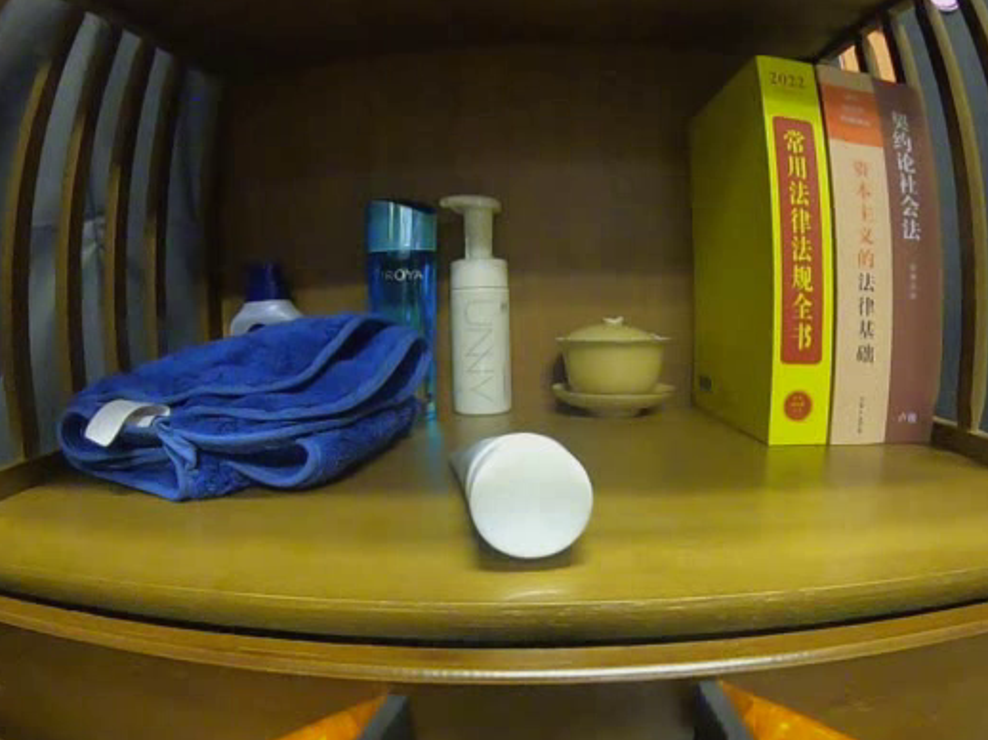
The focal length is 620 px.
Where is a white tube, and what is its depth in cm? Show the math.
Position in the image: (523, 491)
Edge pixels: (469, 513), (591, 478)
Apparent size = sqrt((591 - 469)^2 + (513 - 478)^2) = 127 px
Actual size: about 3.7 cm
Depth = focal length * actual size / apparent size = 620 * 3.7 / 127 = 18.1 cm
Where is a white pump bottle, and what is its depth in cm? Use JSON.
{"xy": [477, 308], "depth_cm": 44.2}
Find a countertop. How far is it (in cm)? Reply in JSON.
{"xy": [769, 552], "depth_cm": 18.7}
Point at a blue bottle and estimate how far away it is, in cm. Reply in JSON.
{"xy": [401, 269], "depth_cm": 41.4}
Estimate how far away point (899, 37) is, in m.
0.286
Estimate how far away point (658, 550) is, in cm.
19.4
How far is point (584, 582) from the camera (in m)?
0.171
